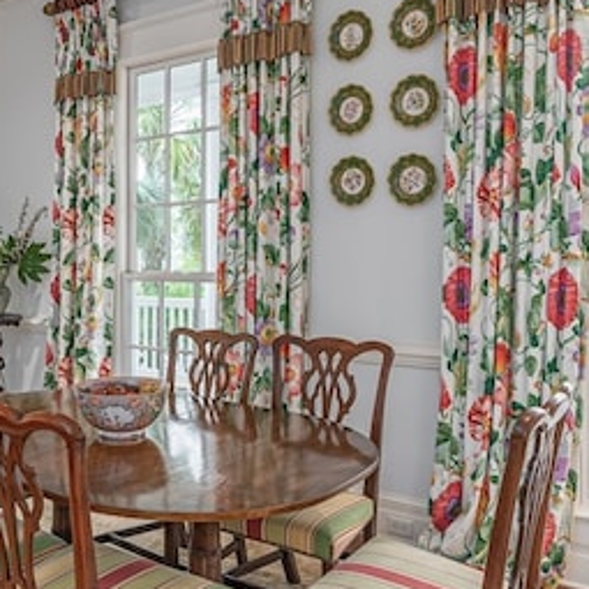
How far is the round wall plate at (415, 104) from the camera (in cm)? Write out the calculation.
Opposite edges: (414, 74), (414, 127)
Physical size ≈ 23.9 cm
Size in the image = 127 − 74 = 53 px
Focal length ≈ 730 px
Depth = focal length × physical size ÷ size in the image = 730 × 23.9 ÷ 53 = 329.2 cm
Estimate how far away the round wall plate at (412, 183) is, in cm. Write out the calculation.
Opposite edges: (412, 153), (412, 206)
Physical size ≈ 23.7 cm
Size in the image = 206 − 153 = 53 px
Depth = focal length × physical size ÷ size in the image = 730 × 23.7 ÷ 53 = 326.4 cm
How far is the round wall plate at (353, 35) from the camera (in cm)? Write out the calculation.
Opposite edges: (350, 9), (350, 61)
Physical size ≈ 24.3 cm
Size in the image = 61 − 9 = 52 px
Depth = focal length × physical size ÷ size in the image = 730 × 24.3 ÷ 52 = 341.1 cm
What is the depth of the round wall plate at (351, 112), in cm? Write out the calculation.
Opposite edges: (351, 83), (351, 135)
Physical size ≈ 24.4 cm
Size in the image = 135 − 83 = 52 px
Depth = focal length × physical size ÷ size in the image = 730 × 24.4 ÷ 52 = 342.5 cm
